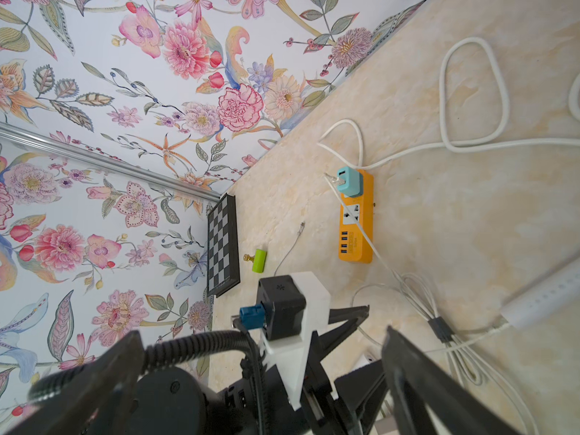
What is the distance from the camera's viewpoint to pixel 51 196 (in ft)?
2.16

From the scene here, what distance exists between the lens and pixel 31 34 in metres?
0.44

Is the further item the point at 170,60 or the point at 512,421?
the point at 170,60

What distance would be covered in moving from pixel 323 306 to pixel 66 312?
0.80m

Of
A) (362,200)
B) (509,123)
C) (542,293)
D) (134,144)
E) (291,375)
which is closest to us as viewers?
(291,375)

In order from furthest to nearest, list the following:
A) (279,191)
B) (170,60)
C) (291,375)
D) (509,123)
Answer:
(279,191) → (170,60) → (509,123) → (291,375)

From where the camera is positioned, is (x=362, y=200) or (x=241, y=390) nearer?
(x=241, y=390)

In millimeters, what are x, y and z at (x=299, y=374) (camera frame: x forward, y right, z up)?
(176, 5, -102)

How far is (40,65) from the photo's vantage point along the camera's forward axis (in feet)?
1.63

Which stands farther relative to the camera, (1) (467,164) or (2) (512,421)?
(1) (467,164)

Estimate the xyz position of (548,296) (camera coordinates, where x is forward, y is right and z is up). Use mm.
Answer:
(286, 263, -75)

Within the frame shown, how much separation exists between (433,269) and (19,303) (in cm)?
91.8

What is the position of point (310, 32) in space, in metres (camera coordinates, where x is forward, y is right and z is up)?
(0.527, 0.042, 0.377)

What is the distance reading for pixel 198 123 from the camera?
2.302 ft

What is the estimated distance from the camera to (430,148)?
415 millimetres

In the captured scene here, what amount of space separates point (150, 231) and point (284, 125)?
0.59 metres

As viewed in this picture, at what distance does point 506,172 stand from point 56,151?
1.08m

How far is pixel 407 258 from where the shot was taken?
1.328ft

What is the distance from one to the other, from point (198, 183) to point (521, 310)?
0.94 m

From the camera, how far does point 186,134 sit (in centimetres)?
73.4

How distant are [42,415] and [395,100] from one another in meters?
0.56

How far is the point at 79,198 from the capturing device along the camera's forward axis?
711 mm

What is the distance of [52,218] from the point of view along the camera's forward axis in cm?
64.8
